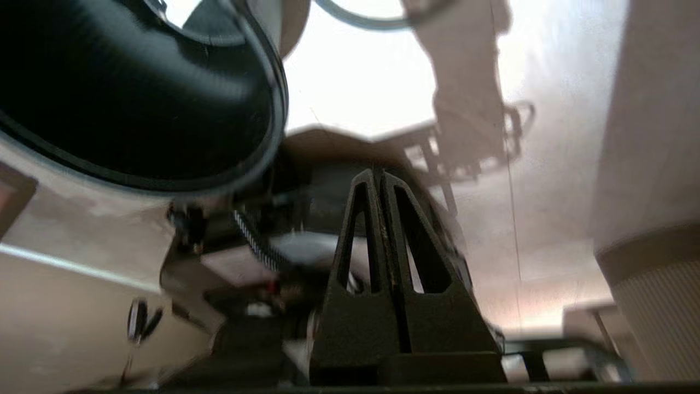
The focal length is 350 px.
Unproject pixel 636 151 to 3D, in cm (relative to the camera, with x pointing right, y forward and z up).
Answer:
(54.3, 65.9, 8.8)

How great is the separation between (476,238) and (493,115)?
14.56 inches

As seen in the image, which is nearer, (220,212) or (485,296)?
(220,212)

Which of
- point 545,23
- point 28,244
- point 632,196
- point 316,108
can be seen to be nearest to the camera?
point 545,23

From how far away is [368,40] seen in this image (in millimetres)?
507

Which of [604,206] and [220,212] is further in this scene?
[604,206]

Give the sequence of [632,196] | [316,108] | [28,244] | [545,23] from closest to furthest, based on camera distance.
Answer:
[545,23] < [316,108] < [632,196] < [28,244]

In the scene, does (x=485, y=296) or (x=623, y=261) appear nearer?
(x=623, y=261)

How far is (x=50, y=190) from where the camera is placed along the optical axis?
757 millimetres

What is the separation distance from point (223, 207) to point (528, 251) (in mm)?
770

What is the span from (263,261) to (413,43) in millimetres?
374

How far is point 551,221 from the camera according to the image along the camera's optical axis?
0.82m

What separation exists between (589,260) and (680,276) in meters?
0.20

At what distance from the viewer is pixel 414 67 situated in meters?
0.54

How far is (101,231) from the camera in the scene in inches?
34.86

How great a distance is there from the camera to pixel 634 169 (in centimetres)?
69.5

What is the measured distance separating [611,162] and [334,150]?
54.6cm

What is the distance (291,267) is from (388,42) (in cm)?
35.3

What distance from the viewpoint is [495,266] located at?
97.0cm

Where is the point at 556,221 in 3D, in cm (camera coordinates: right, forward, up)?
(48.5, 82.4, -5.7)

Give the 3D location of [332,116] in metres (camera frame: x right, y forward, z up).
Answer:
(-0.032, 0.612, 0.142)

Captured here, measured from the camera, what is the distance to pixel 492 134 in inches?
25.10

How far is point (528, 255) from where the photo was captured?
36.54 inches
